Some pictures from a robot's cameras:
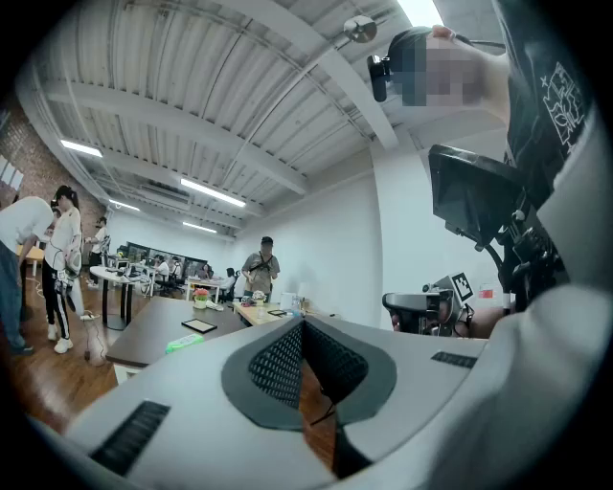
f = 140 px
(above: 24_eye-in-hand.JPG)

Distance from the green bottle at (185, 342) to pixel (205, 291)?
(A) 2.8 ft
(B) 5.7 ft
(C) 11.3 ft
(A) 2.8 ft
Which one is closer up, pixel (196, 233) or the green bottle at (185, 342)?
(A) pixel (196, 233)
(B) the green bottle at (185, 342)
(B) the green bottle at (185, 342)
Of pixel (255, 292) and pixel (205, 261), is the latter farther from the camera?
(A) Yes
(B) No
(A) Yes
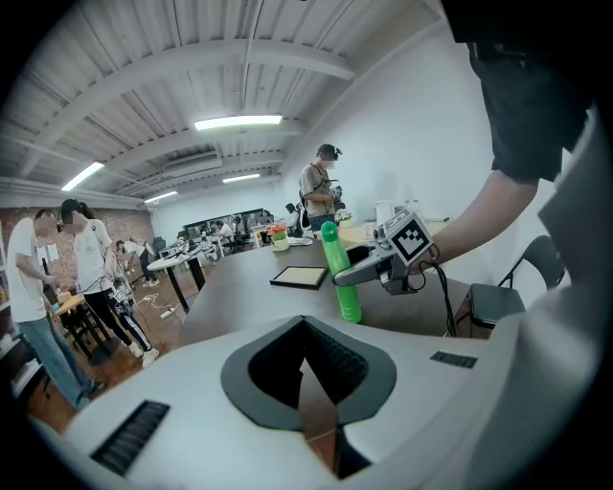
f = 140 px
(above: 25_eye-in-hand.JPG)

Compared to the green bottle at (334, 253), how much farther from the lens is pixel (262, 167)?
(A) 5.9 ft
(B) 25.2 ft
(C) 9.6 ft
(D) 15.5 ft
(D) 15.5 ft
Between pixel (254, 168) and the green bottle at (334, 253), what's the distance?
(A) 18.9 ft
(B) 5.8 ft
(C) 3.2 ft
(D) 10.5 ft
(A) 18.9 ft
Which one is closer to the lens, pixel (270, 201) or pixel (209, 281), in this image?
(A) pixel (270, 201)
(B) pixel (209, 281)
(B) pixel (209, 281)
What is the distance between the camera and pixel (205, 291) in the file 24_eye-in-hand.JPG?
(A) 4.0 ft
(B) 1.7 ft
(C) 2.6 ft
(A) 4.0 ft
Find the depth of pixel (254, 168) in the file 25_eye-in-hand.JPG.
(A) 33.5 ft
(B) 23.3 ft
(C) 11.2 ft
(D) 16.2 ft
(D) 16.2 ft
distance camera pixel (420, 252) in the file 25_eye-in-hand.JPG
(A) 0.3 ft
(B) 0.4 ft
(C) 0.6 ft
(C) 0.6 ft
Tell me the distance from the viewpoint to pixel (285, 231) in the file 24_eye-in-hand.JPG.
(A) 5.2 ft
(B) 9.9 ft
(B) 9.9 ft
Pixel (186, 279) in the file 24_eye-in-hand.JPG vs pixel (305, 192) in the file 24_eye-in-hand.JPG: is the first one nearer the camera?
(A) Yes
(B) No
(B) No
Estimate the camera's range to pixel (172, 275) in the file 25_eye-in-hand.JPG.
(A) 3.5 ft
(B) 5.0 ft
(B) 5.0 ft
